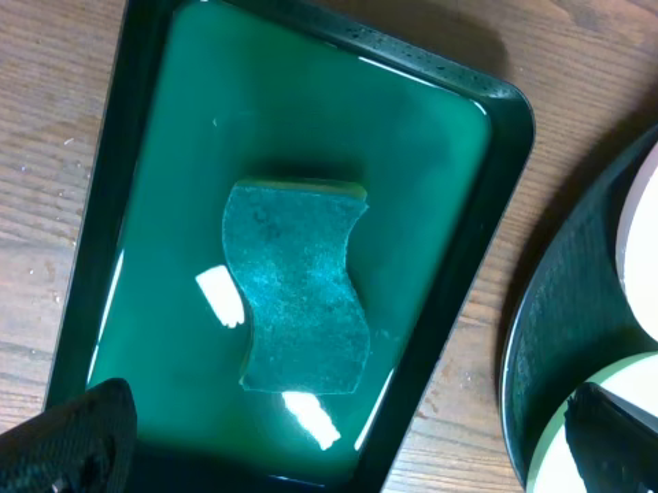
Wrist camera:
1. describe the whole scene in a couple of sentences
The camera looks down at several items on a wood-grain surface, with dark gripper fingers showing at the bottom left and bottom right. Bright reflections show up in the view, and some items on the right are cut off by the frame.
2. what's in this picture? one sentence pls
A top-down view of a wood-grain surface holding some items, with dark gripper fingers at the bottom corners of the frame.
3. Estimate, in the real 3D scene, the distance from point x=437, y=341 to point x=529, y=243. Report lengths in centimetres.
9 cm
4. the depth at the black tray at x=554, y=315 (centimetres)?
28 cm
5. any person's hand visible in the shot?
No, there's no human hand in view.
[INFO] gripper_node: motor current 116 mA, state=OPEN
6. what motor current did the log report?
116 mA
